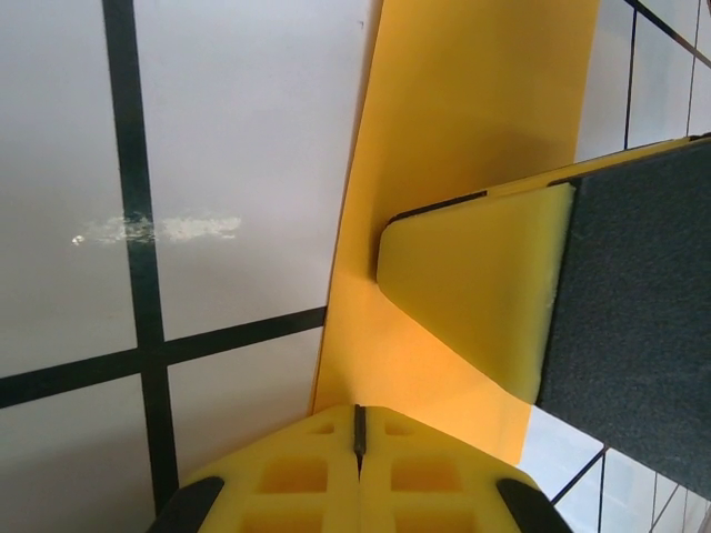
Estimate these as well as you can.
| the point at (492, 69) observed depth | 12 cm |
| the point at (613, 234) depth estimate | 6 cm |
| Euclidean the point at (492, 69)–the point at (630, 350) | 9 cm |
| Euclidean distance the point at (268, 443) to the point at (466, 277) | 4 cm |
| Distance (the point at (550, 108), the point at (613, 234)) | 10 cm |
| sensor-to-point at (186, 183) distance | 7 cm |
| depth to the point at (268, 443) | 7 cm |
